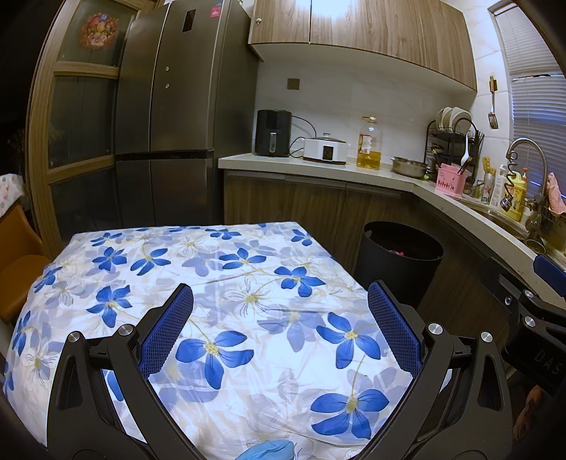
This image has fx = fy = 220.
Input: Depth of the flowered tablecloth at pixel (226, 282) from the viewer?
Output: 38cm
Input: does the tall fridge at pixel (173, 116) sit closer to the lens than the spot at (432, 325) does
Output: No
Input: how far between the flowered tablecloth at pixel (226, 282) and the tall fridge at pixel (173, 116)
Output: 88cm
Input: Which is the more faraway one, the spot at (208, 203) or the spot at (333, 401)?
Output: The spot at (208, 203)
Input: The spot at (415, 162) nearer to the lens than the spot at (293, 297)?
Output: No
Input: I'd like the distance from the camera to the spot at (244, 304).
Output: 33cm
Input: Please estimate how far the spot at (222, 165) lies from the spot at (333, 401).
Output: 104cm
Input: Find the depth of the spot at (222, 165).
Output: 102cm
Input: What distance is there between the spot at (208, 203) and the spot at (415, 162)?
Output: 124cm
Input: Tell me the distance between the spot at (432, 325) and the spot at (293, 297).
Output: 31cm
